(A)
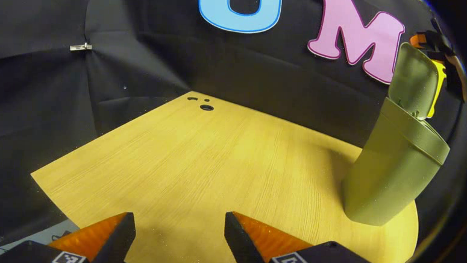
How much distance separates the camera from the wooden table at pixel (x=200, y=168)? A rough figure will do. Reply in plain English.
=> Relative to the camera, the wooden table at pixel (x=200, y=168) sits at a depth of 44 cm.
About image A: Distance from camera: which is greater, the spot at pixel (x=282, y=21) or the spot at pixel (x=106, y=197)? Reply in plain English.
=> Of the two, the spot at pixel (x=282, y=21) and the spot at pixel (x=106, y=197), the farther is the spot at pixel (x=282, y=21).
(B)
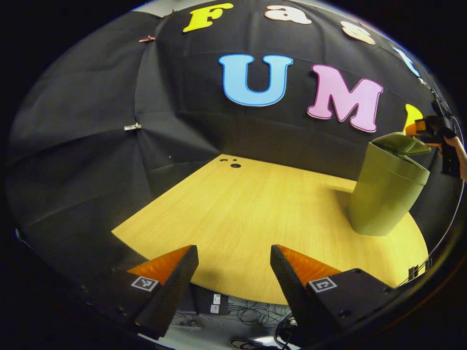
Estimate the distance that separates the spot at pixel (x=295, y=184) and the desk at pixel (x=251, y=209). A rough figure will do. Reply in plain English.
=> As the crow flies, the spot at pixel (x=295, y=184) to the desk at pixel (x=251, y=209) is 28 cm.
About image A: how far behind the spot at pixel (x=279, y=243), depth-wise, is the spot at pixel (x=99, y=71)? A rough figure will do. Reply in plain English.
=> The extra depth of the spot at pixel (x=99, y=71) over the spot at pixel (x=279, y=243) is 52 cm.
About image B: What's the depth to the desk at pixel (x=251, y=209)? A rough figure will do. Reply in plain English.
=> The desk at pixel (x=251, y=209) lies at roughly 48 cm from the camera.
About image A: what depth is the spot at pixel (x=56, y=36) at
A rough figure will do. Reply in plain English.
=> As far as I can tell, the spot at pixel (x=56, y=36) is 40 cm from the camera.
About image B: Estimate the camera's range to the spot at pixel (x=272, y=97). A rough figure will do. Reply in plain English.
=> Seen from the camera, the spot at pixel (x=272, y=97) lies at a depth of 60 cm.
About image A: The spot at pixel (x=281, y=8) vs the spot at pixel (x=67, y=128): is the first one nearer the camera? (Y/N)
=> Y.
